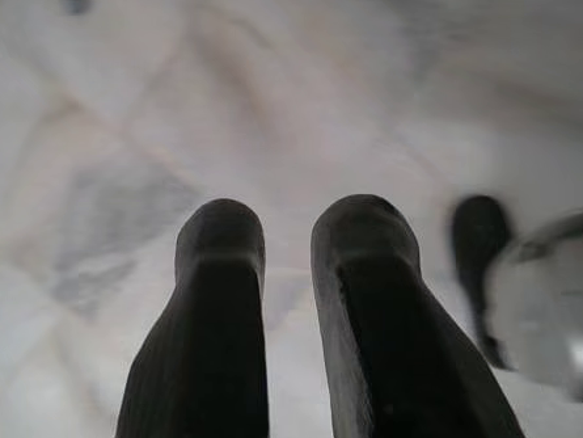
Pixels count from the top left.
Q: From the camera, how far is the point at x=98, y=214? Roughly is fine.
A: The point at x=98, y=214 sits 68 cm from the camera.
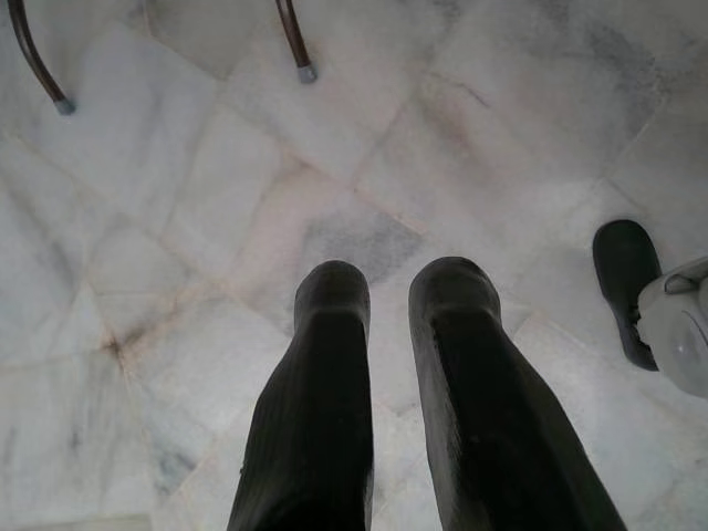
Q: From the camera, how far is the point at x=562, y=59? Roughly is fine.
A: The point at x=562, y=59 sits 59 cm from the camera.
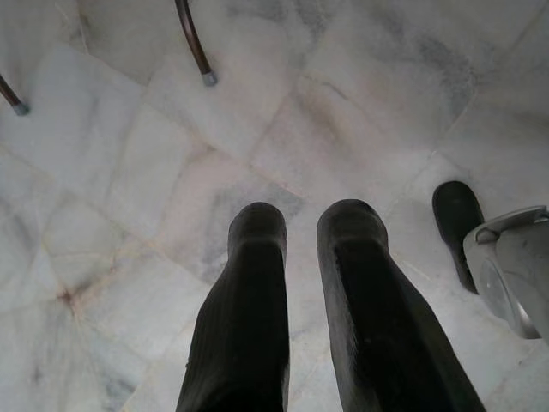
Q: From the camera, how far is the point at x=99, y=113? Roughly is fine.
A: The point at x=99, y=113 sits 73 cm from the camera.
